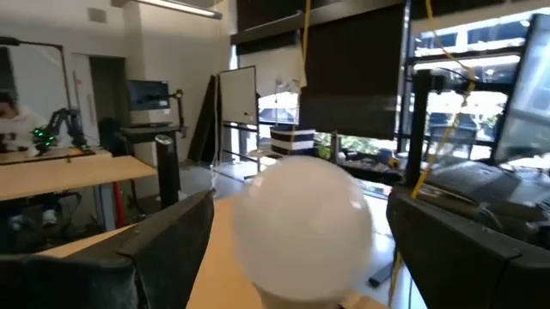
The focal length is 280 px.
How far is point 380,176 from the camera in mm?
1666

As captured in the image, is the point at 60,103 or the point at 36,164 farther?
the point at 60,103

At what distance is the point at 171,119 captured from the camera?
308.1 centimetres

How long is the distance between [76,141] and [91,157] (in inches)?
17.99

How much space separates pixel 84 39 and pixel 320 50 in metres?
2.953

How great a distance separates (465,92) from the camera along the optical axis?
0.836m

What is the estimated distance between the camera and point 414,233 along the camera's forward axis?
0.102m

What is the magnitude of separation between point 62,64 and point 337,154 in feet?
11.341

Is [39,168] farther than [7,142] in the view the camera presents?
No

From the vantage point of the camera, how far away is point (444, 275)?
0.282 feet

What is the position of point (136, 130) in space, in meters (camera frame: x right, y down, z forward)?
(-1.345, -0.260, 2.637)

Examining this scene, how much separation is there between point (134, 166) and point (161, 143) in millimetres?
351

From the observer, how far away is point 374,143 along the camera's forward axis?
8.695ft

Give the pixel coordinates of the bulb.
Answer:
(300, 225)

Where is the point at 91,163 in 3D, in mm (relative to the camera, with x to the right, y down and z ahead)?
(-1501, 50, 2227)

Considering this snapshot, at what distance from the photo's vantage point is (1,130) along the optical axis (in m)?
2.649

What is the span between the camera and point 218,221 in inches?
44.93

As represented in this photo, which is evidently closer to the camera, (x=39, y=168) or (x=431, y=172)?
(x=431, y=172)
